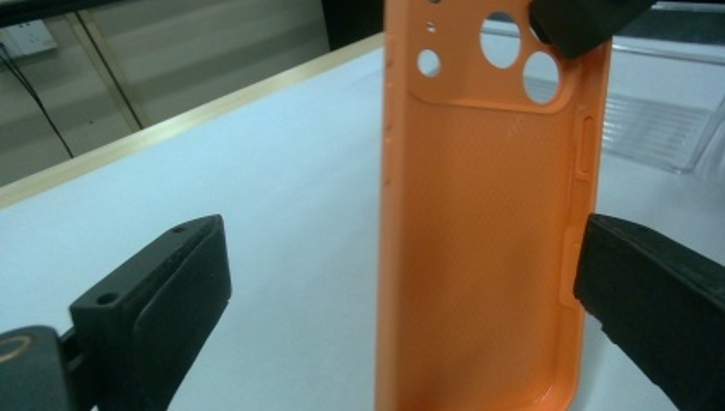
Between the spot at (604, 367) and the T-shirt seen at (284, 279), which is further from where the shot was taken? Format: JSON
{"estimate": null}
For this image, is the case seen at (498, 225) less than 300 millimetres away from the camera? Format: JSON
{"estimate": true}
